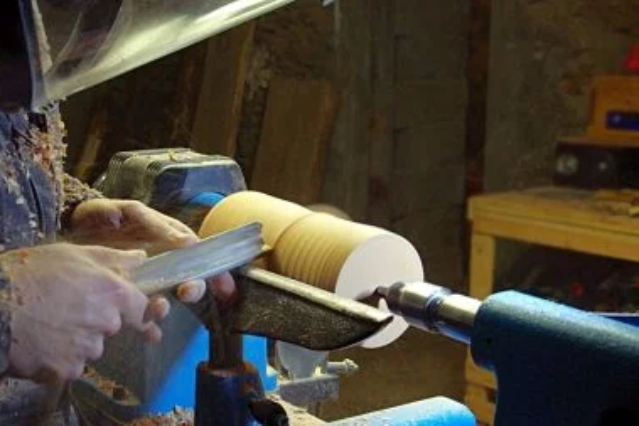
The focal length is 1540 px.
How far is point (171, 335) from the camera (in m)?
1.158
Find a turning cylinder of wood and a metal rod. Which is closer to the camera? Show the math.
Turning cylinder of wood: at (322, 250), depth ≈ 117.5 cm
Metal rod: at (434, 308), depth ≈ 104.0 cm
Comparison: 104.0 < 117.5
Answer: metal rod
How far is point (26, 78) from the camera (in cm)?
99.8
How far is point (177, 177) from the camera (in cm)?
127.2
